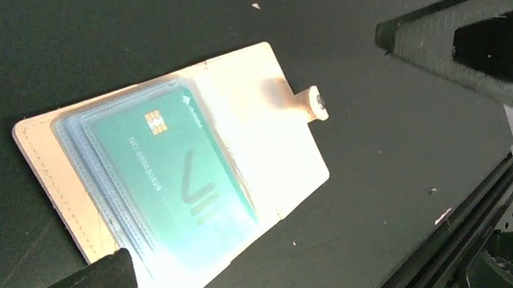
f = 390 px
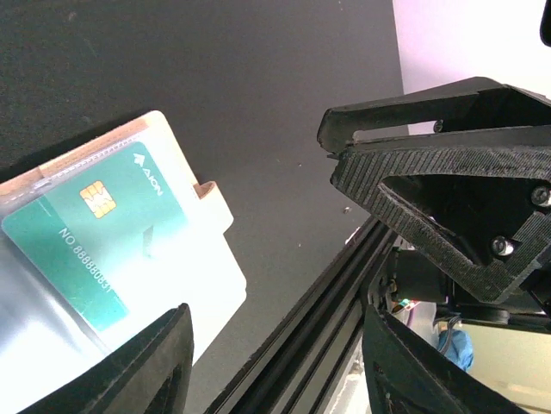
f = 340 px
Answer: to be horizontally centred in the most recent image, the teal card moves right.
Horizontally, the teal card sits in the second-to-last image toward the left.
